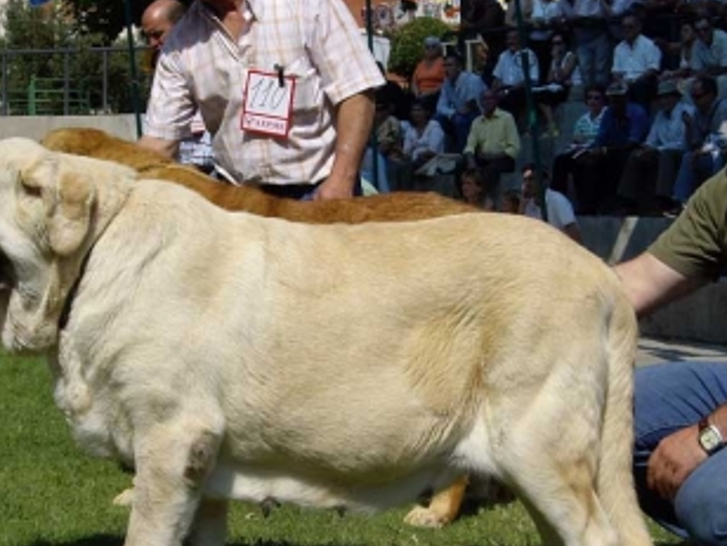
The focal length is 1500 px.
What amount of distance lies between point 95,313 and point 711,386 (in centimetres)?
226

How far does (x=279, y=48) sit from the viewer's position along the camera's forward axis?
6.63m

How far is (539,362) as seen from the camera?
182 inches

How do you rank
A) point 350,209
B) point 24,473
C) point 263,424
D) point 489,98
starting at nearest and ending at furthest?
point 263,424 → point 350,209 → point 24,473 → point 489,98

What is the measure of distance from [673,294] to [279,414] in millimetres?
1605

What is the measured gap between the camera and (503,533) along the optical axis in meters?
6.31

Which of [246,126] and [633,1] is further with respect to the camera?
[633,1]

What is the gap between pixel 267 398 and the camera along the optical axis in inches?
187

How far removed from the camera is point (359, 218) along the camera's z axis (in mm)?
5896

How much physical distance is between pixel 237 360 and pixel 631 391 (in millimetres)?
1279

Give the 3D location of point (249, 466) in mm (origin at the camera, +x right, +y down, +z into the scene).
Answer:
(-372, 629, 4860)

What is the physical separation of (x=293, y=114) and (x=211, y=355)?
2.25 metres

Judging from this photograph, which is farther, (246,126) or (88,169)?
(246,126)

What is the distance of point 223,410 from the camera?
473cm

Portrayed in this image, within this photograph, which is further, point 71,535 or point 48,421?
point 48,421

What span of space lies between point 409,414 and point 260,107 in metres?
2.35

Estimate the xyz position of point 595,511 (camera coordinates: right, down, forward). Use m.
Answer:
(0.73, 0.75, 4.69)

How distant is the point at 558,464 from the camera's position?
4.60m

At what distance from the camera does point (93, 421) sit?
483 cm

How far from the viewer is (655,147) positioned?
15.7m

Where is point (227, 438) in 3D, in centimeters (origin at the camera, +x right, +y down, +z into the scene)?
(-43, 53, 479)

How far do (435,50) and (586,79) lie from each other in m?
5.09

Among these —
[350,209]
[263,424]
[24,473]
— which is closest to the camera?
[263,424]
